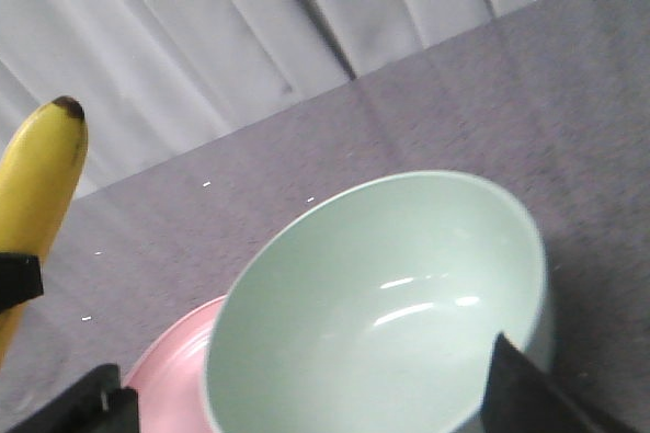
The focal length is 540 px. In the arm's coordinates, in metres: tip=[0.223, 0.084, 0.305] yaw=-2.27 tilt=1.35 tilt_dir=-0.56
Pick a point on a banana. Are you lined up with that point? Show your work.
Banana: pixel (27, 197)
Spot straight below the gripper: below the image
Gap right in the image ≈ -0.128 m
Gap up in the image ≈ 0.147 m
Image right, in the arm's axes = (cos(yaw), sin(yaw)) = (cos(-2.27), sin(-2.27)) = (-0.644, -0.765)
Image up, in the arm's axes = (-sin(yaw), cos(yaw)) = (0.765, -0.644)
Move = gap right · image right + gap up · image up = -0.128 · (-0.644, -0.765) + 0.147 · (0.765, -0.644) = (0.195, 0.003) m
Goal = tip + move = (0.223, 0.084) + (0.195, 0.003) = (0.418, 0.087) m
Distance to move = √(0.195² + 0.003²) = 0.195 m
Lined up (within 0.02 m)? 0.195 ≥ 0.02, so no
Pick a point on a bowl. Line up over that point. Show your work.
Bowl: pixel (346, 367)
Spot straight below the gripper: below the image
Gap right in the image ≈ -0.076 m
Gap up in the image ≈ 0.175 m
Image right, in the arm's axes = (cos(yaw), sin(yaw)) = (cos(-2.27), sin(-2.27)) = (-0.644, -0.765)
Image up, in the arm's axes = (-sin(yaw), cos(yaw)) = (0.765, -0.644)
Move = gap right · image right + gap up · image up = -0.076 · (-0.644, -0.765) + 0.175 · (0.765, -0.644) = (0.183, -0.055) m
Goal = tip + move = (0.223, 0.084) + (0.183, -0.055) = (0.406, 0.029) m
Distance to move = √(0.183² + (-0.055)²) = 0.191 m
Already lined up (within 0.02 m)? 0.191 ≥ 0.02, so no
